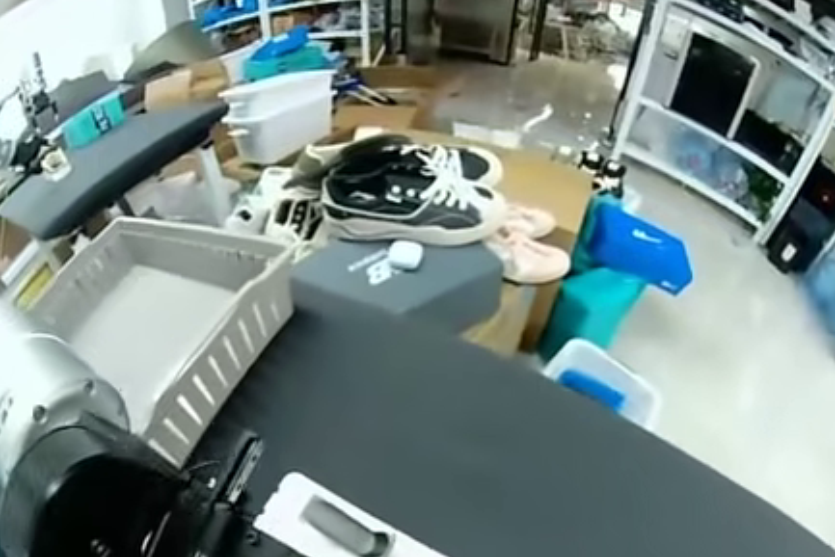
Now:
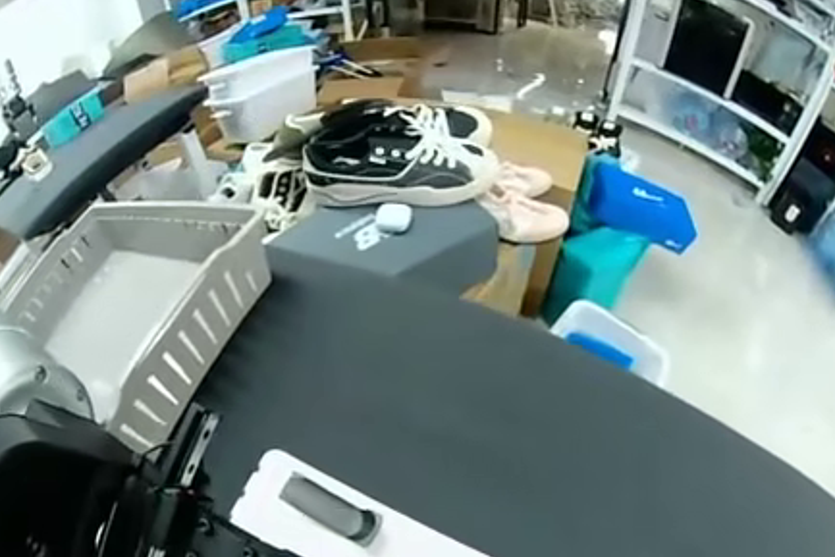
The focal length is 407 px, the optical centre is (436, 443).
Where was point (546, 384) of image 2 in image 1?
[544, 424]
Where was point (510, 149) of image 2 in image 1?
[516, 189]
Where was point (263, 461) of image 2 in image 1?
[283, 483]
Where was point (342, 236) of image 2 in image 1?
[355, 269]
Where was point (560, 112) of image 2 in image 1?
[566, 152]
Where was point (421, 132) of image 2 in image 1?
[435, 172]
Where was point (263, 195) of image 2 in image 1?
[279, 221]
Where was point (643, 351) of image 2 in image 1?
[635, 390]
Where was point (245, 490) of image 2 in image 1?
[265, 509]
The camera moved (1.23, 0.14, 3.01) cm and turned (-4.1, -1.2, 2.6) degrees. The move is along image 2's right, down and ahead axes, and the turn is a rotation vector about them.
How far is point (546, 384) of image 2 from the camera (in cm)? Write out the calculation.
Same point in image 1: (544, 424)
Lens distortion: small
With the camera's turn undone = (544, 424) rotated by (4.1, 1.2, -2.6) degrees = (552, 389)
Disparity in x = 552 − 546 = 6 px, too small to triangulate
Estimated depth ≈ 29.6 cm
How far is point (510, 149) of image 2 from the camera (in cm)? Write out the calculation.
Same point in image 1: (516, 189)
Lens distortion: too large to triangulate
Estimated depth ≈ 80.3 cm
